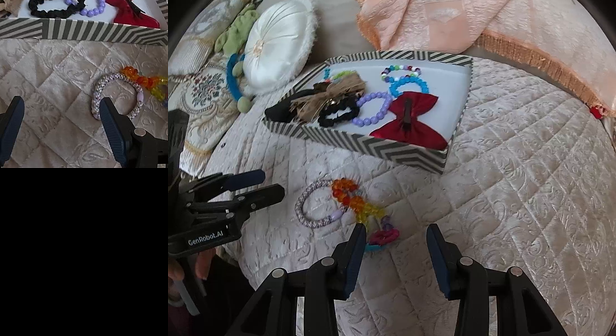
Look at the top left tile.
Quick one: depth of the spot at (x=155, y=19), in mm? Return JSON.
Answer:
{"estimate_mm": 231}
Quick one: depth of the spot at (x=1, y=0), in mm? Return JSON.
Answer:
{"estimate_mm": 153}
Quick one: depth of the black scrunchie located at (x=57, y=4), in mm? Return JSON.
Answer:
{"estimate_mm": 195}
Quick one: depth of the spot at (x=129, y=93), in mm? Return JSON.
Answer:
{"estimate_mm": 173}
